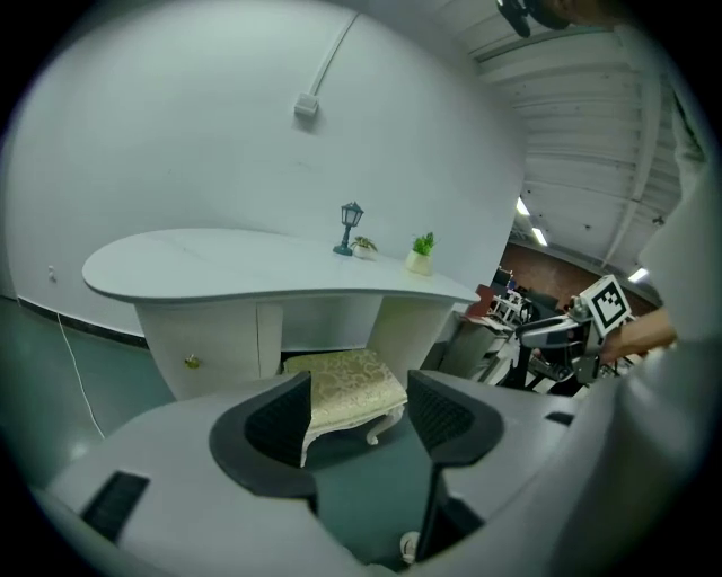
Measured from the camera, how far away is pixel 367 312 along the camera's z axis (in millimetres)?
1110

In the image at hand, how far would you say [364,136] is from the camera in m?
0.667

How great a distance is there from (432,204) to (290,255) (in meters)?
0.936

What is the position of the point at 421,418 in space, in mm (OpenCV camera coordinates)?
(39, 83, 90)

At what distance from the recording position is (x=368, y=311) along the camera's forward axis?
1.110m

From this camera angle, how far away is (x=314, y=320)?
98.9 centimetres

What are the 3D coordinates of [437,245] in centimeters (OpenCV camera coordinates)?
(52.7, -30.3, 110.2)

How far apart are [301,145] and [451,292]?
2.814ft

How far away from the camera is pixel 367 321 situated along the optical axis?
1.148 metres

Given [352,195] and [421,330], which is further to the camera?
[352,195]

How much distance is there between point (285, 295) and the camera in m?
0.254

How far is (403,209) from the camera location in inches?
35.48

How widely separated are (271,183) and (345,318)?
33.07 inches

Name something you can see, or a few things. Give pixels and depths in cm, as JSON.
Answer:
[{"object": "stool", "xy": [352, 383], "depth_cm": 50.2}]

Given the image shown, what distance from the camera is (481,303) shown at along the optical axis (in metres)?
1.531

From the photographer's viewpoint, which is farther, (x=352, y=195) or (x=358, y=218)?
(x=352, y=195)

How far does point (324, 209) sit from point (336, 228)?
0.111 m

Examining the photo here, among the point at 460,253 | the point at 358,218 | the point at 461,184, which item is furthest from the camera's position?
the point at 460,253
